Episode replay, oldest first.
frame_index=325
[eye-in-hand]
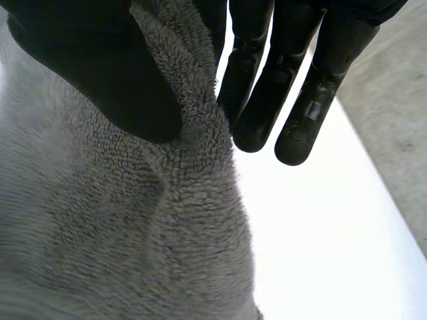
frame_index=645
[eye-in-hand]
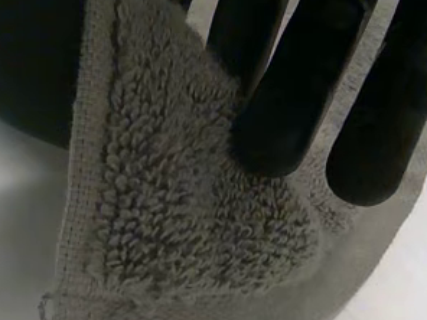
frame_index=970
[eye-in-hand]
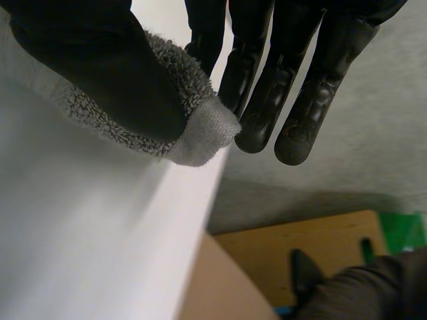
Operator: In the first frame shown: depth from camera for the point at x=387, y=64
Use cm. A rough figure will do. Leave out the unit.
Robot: 55
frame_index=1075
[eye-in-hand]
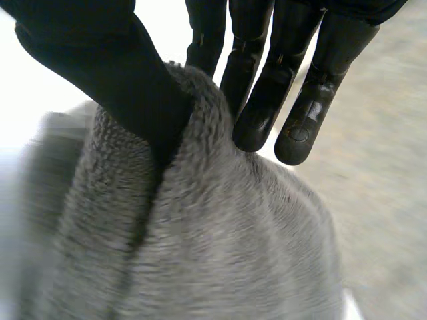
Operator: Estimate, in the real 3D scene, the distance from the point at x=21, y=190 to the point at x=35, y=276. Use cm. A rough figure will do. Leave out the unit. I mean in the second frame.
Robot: 3
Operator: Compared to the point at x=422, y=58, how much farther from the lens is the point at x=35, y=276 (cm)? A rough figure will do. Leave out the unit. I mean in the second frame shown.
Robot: 3
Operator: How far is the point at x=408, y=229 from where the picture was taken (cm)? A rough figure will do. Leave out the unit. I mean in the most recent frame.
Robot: 52
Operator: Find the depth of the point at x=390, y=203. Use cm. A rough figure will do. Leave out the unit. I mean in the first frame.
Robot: 55
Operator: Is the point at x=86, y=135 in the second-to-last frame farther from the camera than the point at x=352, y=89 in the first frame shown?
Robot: No
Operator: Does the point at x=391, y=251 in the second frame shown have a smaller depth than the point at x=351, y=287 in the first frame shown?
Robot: Yes
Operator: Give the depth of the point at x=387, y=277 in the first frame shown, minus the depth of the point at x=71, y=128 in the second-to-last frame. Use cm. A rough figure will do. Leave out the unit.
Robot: 23
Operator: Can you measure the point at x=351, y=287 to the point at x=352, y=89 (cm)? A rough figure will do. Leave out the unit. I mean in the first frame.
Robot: 44
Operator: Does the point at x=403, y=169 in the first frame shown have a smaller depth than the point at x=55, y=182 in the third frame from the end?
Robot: No
